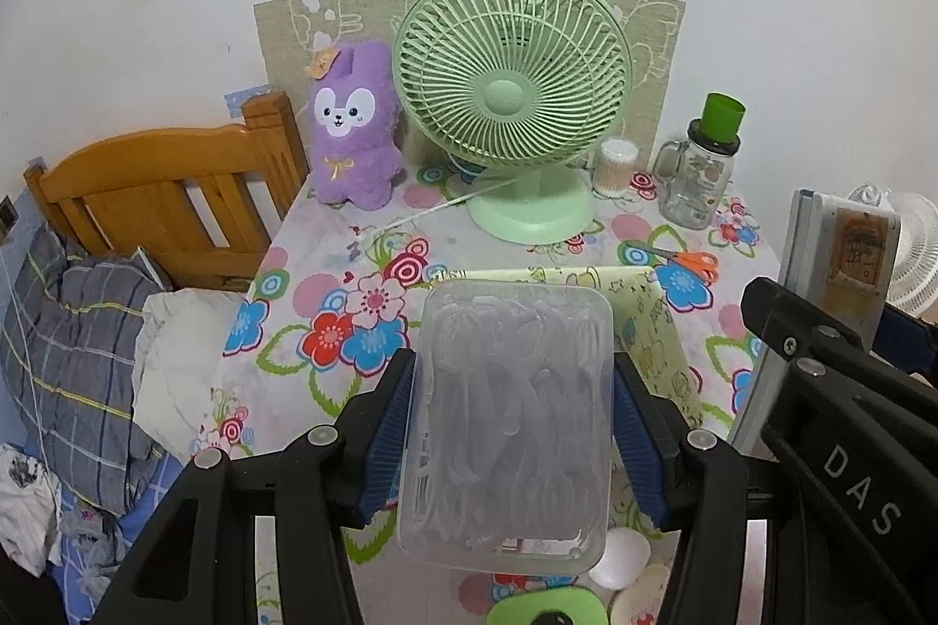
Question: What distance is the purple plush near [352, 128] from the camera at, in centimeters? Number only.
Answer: 47.0

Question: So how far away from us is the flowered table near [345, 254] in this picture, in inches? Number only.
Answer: 18.9

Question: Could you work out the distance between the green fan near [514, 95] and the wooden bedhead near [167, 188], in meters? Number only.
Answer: 0.715

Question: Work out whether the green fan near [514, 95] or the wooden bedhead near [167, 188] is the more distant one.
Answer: wooden bedhead

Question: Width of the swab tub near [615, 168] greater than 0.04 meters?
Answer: Yes.

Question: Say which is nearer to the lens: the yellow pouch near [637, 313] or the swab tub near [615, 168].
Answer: yellow pouch

